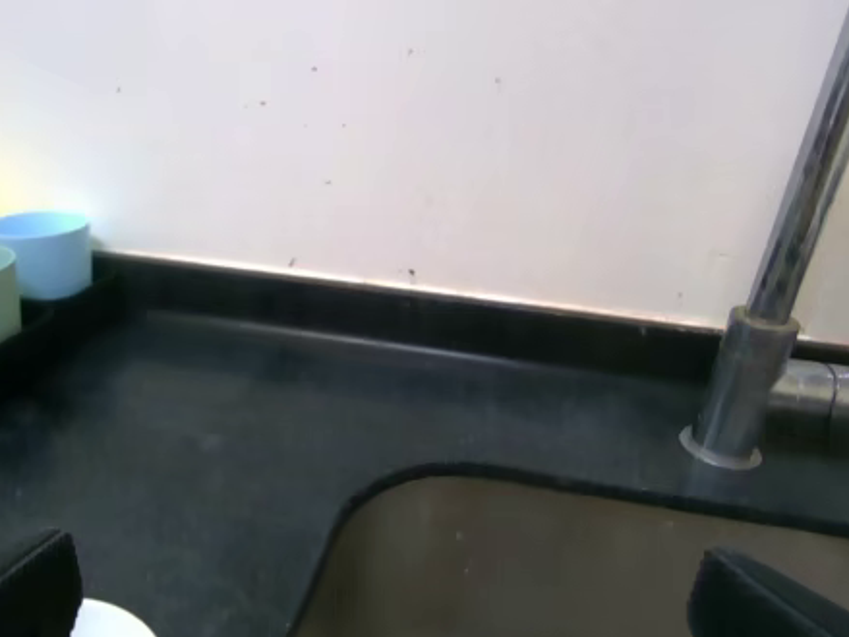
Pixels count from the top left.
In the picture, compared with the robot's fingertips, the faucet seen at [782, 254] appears higher.
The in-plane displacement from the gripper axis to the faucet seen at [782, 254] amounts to 8.0 inches right and 1.5 inches down.
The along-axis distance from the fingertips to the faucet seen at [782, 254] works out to 9.9 inches.
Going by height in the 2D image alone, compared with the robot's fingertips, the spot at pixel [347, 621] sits lower.
